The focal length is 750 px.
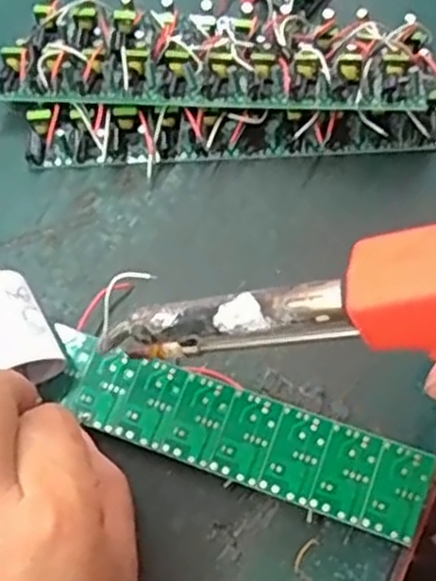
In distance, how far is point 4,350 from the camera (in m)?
0.294

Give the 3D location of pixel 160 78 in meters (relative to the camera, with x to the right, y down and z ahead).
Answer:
(-0.028, -0.101, 0.368)

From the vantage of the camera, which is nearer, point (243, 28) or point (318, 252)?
point (318, 252)

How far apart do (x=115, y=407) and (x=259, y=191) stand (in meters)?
0.128

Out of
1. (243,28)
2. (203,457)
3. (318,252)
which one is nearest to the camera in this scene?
(203,457)

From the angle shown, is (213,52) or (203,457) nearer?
(203,457)

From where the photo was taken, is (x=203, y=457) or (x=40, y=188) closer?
(x=203, y=457)

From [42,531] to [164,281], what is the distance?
0.146 metres

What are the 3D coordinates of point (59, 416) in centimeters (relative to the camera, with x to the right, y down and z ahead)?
(-5.4, 4.3, 25.6)

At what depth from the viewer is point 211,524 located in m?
0.300

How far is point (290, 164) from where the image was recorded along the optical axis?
0.372 m

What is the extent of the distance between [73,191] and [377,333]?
0.199 metres

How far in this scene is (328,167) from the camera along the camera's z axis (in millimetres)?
370

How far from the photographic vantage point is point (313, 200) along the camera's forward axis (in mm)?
363

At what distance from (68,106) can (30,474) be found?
0.201 meters

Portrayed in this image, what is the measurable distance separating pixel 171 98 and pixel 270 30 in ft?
0.220

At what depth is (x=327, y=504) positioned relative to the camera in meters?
0.288

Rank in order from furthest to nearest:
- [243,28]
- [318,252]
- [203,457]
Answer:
[243,28], [318,252], [203,457]

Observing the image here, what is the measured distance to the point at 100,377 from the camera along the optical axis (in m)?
0.311

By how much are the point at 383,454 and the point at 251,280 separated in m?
0.101

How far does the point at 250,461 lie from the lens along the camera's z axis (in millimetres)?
296

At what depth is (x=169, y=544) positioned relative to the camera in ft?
0.971

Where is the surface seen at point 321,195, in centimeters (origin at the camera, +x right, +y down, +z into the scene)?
(4.9, -4.5, 36.4)
